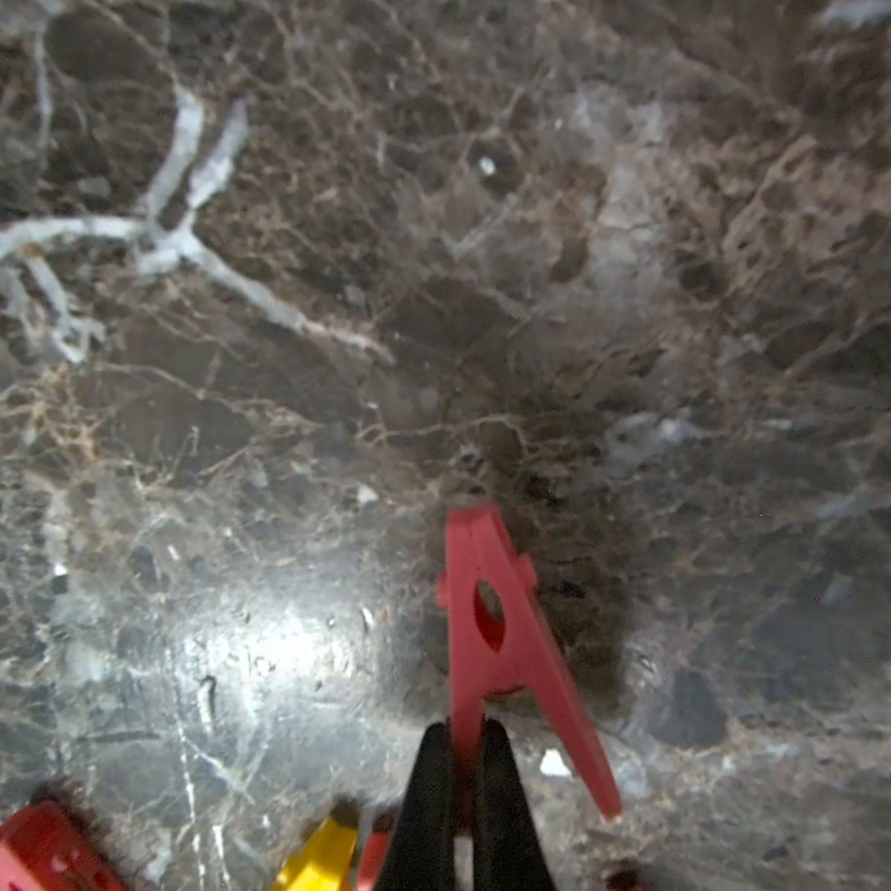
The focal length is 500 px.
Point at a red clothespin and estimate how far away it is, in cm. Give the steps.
Position in the image: (506, 657)
Endpoints: (451, 695), (560, 653)
Size in pixels = √((560 − 451)² + (695 − 653)²) = 117 px
Actual size ≈ 1.9 cm
Distance = focal length × actual size ÷ size in pixels = 500 × 1.9 ÷ 117 = 8.1 cm
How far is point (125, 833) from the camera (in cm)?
12.4
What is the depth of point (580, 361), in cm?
9.5
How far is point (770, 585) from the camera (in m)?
0.10
